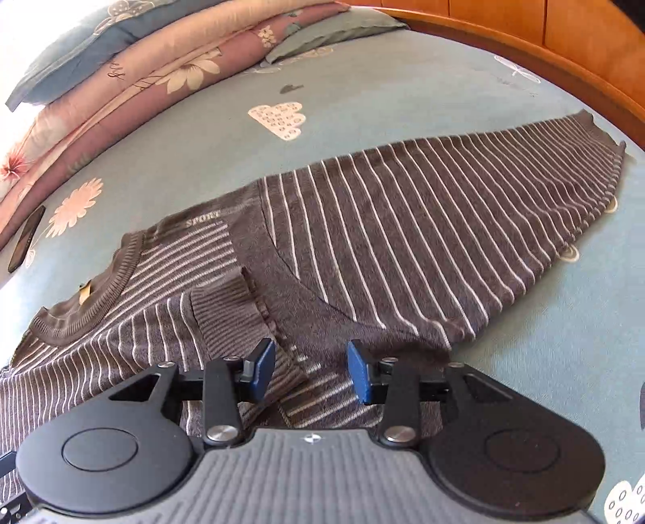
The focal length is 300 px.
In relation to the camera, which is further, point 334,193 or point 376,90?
point 376,90

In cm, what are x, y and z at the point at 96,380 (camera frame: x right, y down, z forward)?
(-19.6, 9.4, 20.9)

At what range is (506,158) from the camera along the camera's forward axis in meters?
0.25

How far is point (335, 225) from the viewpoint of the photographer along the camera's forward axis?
0.798ft

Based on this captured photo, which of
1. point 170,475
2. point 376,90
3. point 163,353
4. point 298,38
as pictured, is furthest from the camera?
point 298,38

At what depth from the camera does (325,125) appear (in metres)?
0.34

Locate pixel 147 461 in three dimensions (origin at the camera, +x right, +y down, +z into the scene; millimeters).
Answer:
(-30, 34, 41)

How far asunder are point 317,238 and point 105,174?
1.527ft

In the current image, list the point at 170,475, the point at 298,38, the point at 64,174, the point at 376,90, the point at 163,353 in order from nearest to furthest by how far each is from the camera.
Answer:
the point at 170,475 < the point at 163,353 < the point at 376,90 < the point at 64,174 < the point at 298,38

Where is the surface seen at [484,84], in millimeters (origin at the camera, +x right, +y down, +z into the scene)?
(277, -312, 352)

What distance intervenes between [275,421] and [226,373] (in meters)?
0.11

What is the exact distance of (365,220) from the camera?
0.791ft

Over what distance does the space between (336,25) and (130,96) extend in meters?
0.52

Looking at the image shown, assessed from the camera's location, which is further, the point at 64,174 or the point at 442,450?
the point at 64,174

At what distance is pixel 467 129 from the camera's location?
0.946ft

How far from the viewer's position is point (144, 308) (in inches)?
9.26

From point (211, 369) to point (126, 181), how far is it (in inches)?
17.21

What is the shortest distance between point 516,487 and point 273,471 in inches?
1.75

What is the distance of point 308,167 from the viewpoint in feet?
0.93

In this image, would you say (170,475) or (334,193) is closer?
(170,475)

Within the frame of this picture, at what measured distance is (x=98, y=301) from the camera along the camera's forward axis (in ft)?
0.83

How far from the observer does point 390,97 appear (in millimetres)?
355

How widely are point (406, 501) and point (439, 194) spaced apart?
9.96 inches
